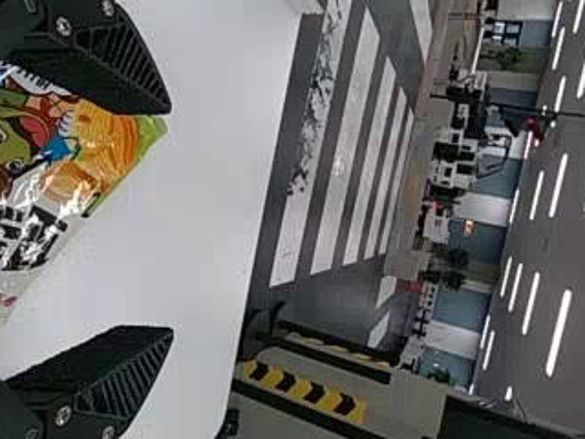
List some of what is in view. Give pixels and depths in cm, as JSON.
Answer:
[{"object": "green bag", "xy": [57, 165], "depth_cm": 29.9}]

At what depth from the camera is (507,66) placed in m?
12.967

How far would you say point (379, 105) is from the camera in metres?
4.138

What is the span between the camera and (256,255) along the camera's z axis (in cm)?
237.7

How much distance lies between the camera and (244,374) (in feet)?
8.150

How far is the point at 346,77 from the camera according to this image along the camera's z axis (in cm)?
310.7

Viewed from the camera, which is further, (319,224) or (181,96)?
(319,224)

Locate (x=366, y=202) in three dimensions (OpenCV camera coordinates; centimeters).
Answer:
(85.4, -20.0, 452.8)

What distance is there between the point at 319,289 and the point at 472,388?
11.606 metres

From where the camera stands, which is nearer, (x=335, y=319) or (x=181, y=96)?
(x=181, y=96)

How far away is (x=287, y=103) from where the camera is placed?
2319mm

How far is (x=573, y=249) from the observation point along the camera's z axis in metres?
5.690

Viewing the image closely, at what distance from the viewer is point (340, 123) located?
3.218 metres

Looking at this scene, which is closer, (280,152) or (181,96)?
(181,96)

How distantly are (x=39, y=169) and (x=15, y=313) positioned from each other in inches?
5.86

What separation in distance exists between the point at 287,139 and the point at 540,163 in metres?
9.817

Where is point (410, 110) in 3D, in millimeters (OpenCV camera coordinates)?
(1743, -1609, 5758)

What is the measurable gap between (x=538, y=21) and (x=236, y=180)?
52.115 ft
